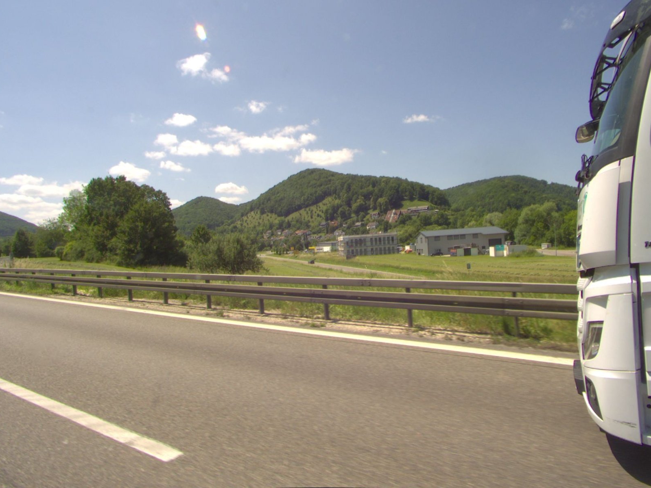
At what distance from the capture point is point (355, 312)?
31.9ft

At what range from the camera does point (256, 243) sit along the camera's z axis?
55821 mm

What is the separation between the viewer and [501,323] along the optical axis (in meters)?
7.62

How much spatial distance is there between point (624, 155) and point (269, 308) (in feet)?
29.7

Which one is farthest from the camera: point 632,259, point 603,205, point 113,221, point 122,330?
point 113,221

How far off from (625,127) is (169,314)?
9686 mm

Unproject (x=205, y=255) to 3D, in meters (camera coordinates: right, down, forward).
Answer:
(-16.57, 1.61, 54.77)

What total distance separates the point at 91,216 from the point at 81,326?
7722 cm

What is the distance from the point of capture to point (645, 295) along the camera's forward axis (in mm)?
2627

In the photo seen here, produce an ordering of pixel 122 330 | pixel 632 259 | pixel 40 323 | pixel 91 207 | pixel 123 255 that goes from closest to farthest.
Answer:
pixel 632 259, pixel 122 330, pixel 40 323, pixel 123 255, pixel 91 207

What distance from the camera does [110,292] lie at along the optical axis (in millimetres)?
15121

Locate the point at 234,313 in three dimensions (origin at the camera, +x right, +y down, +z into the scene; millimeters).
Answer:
(-2366, 1737, 10290)

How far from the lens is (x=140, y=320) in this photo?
933 centimetres

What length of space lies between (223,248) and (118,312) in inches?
1853

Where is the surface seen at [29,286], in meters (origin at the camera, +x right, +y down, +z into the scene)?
(-12.70, 1.74, 16.93)

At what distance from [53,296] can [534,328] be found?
15691 mm

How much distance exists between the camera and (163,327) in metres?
8.40

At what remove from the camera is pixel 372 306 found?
26.9 ft

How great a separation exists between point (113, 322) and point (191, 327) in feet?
6.83

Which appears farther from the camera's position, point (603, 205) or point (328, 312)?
point (328, 312)

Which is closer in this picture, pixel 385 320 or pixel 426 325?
pixel 426 325

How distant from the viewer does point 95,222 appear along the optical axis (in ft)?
246

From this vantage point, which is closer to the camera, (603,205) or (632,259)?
(632,259)
